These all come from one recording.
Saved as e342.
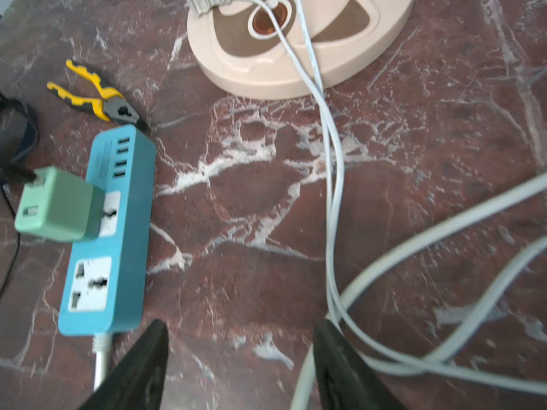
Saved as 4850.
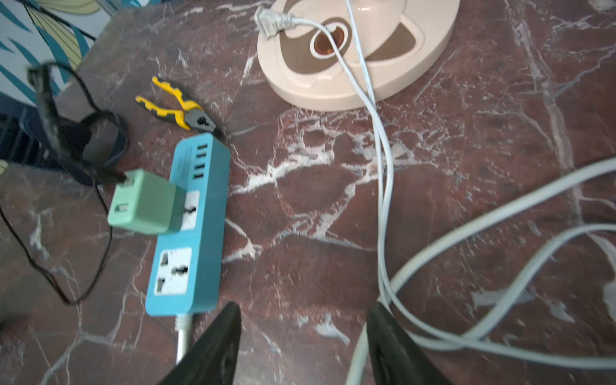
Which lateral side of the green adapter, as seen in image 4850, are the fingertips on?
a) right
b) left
a) right
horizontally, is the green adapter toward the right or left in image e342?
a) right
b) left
b) left
